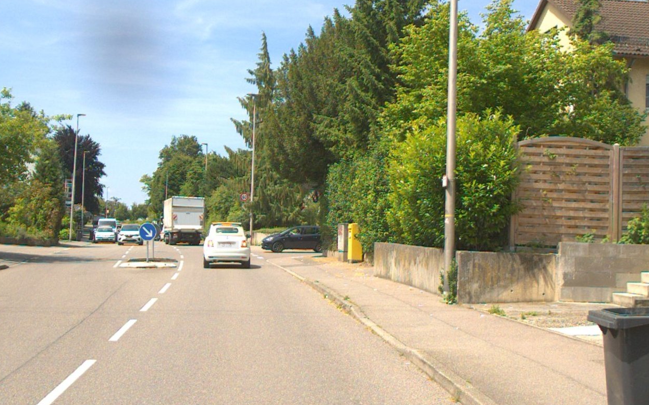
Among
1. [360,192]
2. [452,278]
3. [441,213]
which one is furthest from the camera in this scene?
[360,192]

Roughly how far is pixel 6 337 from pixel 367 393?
18.6 feet

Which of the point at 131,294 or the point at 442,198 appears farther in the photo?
the point at 131,294

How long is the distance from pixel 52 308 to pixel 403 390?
8.81 meters

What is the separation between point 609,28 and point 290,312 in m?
22.4

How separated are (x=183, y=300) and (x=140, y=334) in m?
5.25

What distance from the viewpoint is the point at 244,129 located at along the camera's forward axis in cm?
6502

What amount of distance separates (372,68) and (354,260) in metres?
6.34

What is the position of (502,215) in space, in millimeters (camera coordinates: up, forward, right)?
(-233, 15378, 3206)

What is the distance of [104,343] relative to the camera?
10381 millimetres

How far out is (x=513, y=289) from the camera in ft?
49.6

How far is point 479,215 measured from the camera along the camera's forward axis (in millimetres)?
15350

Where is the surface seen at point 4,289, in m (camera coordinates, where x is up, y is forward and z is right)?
(-1.88, 18.77, -7.28)

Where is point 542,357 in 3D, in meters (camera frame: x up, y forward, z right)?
(-1.54, 8.82, 2.25)

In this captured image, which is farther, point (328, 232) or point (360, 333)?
point (328, 232)

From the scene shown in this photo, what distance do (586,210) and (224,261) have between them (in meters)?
15.7

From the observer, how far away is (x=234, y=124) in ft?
214

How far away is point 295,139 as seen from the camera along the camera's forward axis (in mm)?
32697

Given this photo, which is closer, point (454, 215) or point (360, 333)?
point (360, 333)

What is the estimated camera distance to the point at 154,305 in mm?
15371

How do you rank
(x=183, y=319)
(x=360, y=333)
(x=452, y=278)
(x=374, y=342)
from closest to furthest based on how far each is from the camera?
(x=374, y=342) < (x=360, y=333) < (x=183, y=319) < (x=452, y=278)

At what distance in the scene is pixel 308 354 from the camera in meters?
9.72

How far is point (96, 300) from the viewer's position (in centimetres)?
1628
